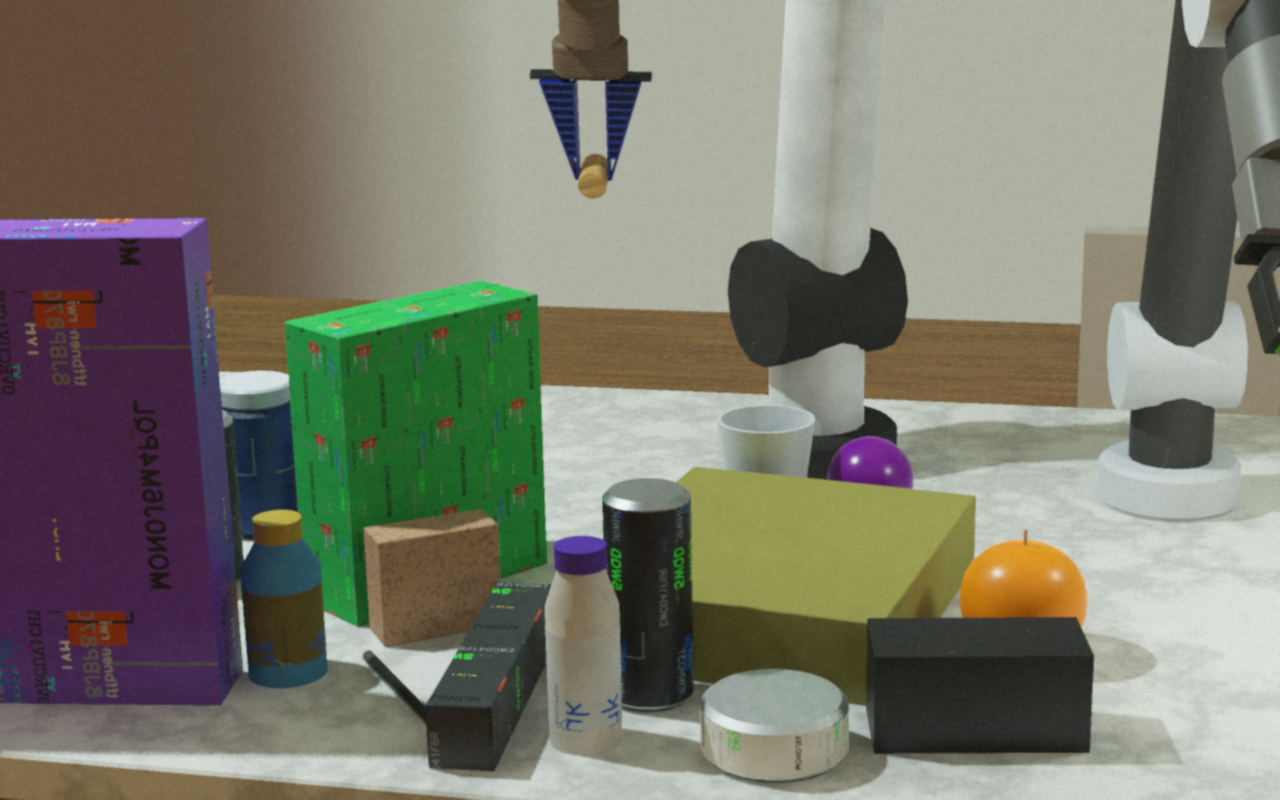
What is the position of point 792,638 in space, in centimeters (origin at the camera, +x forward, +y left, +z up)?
(123.5, -9.3, -14.5)

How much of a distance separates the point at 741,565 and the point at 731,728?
194mm

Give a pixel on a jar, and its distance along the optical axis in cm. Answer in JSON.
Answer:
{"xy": [261, 442], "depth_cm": 150.8}

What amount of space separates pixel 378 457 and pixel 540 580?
16.5 cm

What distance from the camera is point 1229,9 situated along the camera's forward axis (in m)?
1.240

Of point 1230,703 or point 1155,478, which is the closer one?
point 1230,703

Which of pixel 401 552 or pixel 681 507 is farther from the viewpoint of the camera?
pixel 401 552

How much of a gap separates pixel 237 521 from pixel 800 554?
40.4cm

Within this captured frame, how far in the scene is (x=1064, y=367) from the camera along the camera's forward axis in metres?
5.311

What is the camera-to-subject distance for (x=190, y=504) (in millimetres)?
1213

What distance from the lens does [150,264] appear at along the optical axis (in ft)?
3.848

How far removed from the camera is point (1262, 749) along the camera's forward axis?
1.163 m

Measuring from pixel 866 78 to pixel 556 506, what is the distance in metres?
0.407

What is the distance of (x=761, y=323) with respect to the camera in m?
1.623

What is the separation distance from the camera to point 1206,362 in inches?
59.26

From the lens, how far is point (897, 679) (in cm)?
115.5

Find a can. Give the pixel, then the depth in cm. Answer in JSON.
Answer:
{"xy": [652, 589], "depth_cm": 120.1}

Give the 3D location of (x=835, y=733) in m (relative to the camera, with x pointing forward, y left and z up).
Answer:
(1.139, -0.109, -0.186)
